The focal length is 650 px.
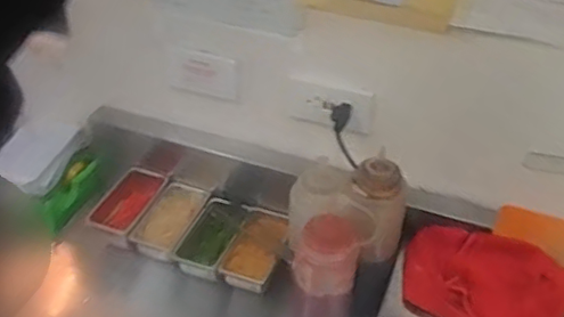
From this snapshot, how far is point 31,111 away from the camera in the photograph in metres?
1.075

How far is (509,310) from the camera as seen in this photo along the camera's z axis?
824mm

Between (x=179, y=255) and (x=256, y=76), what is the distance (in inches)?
11.28

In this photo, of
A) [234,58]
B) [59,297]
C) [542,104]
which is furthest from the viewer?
[59,297]

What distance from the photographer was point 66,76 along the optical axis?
1054mm

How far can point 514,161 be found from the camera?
869mm

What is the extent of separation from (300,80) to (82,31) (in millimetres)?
350

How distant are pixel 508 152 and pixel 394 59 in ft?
0.643

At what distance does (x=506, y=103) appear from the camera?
83.1cm

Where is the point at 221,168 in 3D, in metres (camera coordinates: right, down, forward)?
(-0.098, 0.016, 1.069)

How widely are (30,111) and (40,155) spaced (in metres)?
0.075

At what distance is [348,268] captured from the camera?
838 millimetres

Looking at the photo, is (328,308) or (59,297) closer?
(328,308)

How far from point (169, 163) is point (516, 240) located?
1.813 feet

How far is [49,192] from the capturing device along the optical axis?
3.512 feet

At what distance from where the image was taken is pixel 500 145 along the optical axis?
866mm

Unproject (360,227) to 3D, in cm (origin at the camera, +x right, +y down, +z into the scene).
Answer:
(9.8, 8.5, 81.4)

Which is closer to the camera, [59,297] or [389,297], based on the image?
[389,297]

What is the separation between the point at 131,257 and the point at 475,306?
52.1 centimetres

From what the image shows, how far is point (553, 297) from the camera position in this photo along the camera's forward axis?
83.8 centimetres

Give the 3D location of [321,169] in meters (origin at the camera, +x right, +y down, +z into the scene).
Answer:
(0.053, 0.014, 0.870)

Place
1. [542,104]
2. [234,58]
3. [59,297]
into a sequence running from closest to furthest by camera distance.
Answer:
1. [542,104]
2. [234,58]
3. [59,297]
